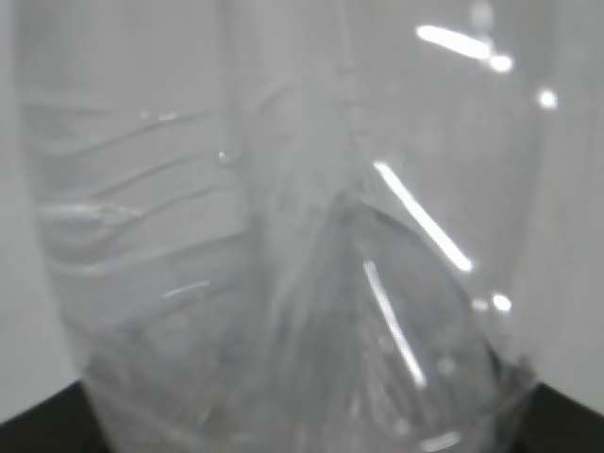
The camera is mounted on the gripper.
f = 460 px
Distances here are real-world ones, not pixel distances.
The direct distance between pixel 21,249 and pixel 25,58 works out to 13.1 centimeters.
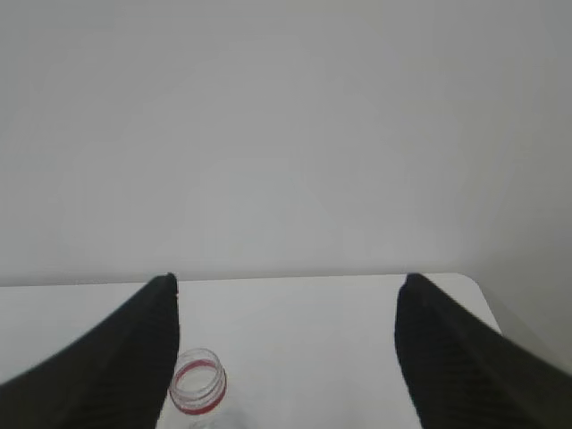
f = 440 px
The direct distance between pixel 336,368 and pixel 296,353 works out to 4.9 centimeters.
